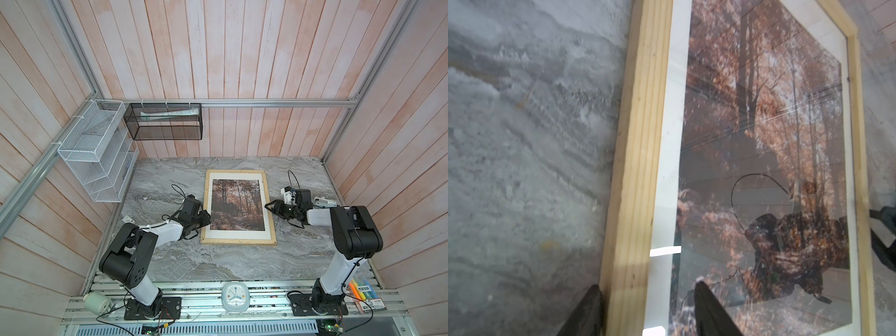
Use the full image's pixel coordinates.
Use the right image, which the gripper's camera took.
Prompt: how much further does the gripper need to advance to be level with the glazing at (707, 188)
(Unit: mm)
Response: 59 mm

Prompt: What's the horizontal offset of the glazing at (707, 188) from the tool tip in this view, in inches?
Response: right: 1.7 in

